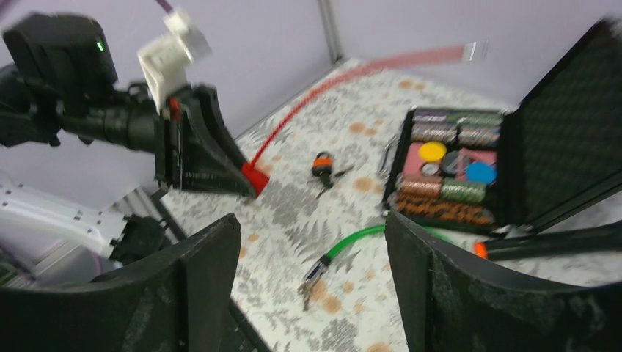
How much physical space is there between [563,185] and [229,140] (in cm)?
44.9

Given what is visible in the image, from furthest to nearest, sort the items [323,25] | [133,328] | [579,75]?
[323,25], [579,75], [133,328]

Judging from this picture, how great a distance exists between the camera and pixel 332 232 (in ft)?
1.988

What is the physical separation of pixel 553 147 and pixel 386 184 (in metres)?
0.270

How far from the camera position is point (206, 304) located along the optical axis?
0.338ft

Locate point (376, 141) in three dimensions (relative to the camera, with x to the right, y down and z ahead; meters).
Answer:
(0.145, -0.089, 0.735)

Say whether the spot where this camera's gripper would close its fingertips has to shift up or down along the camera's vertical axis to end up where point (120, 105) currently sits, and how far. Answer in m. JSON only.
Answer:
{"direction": "up", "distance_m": 0.091}

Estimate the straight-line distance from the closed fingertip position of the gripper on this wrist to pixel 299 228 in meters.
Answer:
0.487

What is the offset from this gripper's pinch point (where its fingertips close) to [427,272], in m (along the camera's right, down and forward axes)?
(0.035, 0.009, -0.055)

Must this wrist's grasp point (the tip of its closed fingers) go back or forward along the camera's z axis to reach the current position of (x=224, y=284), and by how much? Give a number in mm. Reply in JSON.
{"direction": "back", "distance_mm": 27}

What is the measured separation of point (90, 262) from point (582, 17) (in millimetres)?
1072

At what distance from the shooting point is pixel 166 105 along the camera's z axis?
0.292m

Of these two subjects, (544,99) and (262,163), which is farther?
(262,163)

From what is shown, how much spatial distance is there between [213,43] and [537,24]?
70.0 cm

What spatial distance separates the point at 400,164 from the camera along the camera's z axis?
636 mm

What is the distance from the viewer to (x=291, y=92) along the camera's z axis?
3.321 ft

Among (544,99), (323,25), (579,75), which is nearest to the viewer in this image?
(579,75)

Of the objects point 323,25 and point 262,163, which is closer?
point 262,163

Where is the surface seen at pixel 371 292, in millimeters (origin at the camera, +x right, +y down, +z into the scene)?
(94, 183, 516)

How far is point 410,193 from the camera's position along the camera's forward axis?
580 millimetres

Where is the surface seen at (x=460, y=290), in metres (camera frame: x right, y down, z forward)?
(0.034, 0.025, 0.073)

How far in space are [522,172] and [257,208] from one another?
0.510 meters

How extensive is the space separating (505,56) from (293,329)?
673 mm

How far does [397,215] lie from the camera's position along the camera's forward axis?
5.32 inches

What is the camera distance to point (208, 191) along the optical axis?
0.347 m

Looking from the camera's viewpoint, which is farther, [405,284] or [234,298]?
[234,298]

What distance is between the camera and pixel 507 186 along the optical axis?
53.9 centimetres
